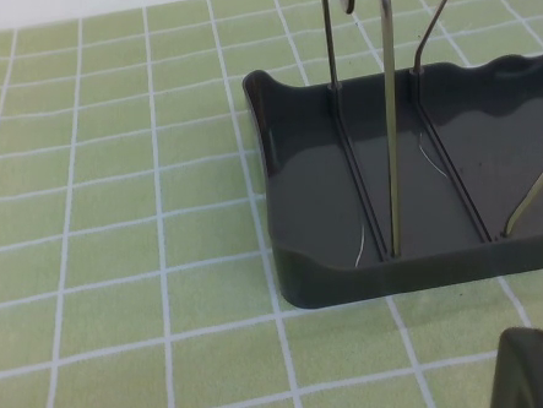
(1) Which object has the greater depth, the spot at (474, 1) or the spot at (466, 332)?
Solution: spot at (474, 1)
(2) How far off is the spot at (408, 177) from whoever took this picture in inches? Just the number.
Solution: 15.1
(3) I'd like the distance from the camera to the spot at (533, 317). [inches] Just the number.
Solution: 12.1
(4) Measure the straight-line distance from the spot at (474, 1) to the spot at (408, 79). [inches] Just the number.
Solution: 5.1
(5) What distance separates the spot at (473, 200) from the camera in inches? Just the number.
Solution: 14.4
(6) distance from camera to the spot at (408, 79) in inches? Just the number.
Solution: 16.8
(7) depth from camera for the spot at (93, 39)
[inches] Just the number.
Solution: 21.3
